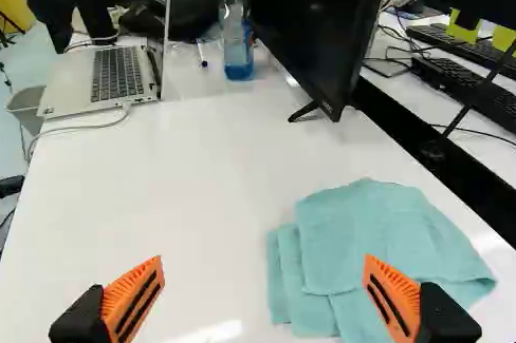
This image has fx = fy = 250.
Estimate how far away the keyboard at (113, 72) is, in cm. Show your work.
True size ~ 9.9 cm
Endpoints: (93, 76), (138, 69)
Size in pixels = sqrt((138 - 93)**2 + (76 - 69)**2) = 46 px
Distance = focal length * true size / size in pixels = 250 * 9.9 / 46 = 53.8 cm
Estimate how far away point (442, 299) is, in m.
0.12
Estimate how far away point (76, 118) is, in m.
0.48
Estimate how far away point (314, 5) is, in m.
0.39
